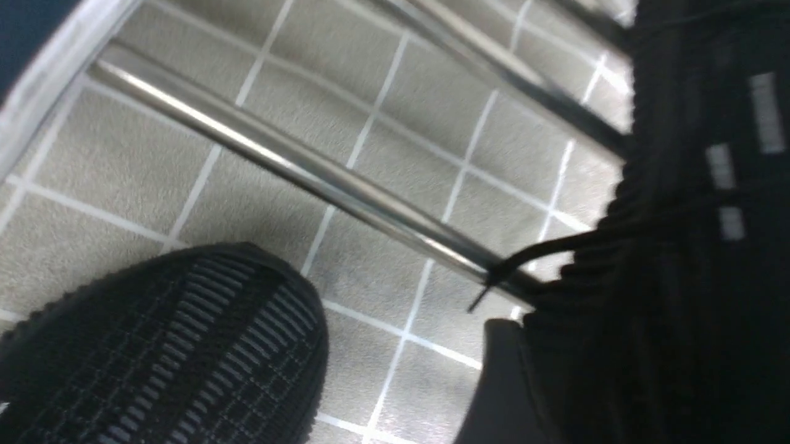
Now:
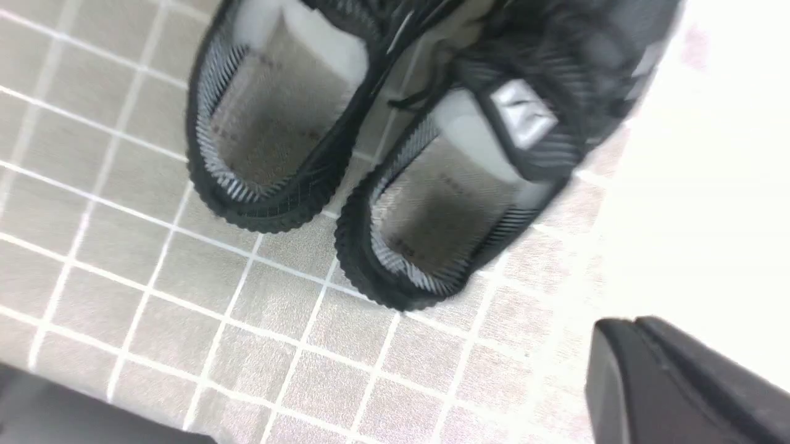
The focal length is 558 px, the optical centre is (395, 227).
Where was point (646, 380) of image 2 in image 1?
on the gripper
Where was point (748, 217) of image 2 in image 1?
out of view
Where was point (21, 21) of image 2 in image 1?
out of view
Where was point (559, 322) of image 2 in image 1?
out of view
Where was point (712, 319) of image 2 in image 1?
out of view
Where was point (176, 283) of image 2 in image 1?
out of view
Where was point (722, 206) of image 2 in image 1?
out of view
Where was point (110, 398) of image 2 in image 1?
out of view
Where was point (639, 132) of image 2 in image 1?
out of view
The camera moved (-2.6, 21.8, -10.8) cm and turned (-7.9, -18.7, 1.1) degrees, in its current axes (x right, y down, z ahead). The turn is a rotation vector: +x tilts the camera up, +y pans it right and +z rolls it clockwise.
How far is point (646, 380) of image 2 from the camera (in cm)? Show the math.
In image 1: it moves with the camera, so can't triangulate
Depth ≈ 9.4 cm
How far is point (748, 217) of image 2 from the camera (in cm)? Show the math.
In image 1: out of view, so can't triangulate
Depth ≈ 34.1 cm
